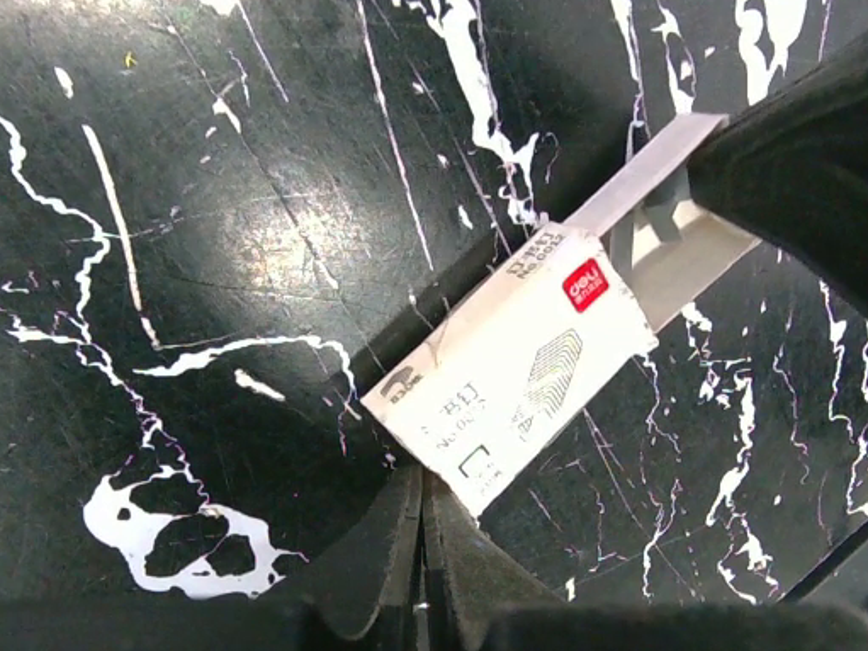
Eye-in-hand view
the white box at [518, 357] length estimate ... 0.053m
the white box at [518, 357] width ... 0.033m
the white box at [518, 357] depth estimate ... 0.129m
